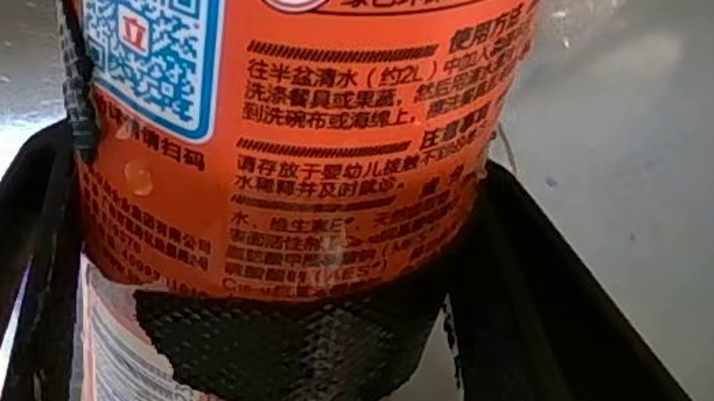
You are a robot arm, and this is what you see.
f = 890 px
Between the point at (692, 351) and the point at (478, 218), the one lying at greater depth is the point at (692, 351).
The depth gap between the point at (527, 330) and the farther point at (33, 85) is thirty-four centimetres.
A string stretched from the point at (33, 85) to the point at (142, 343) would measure thirty-six centimetres.
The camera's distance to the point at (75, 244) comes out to eleven centimetres.
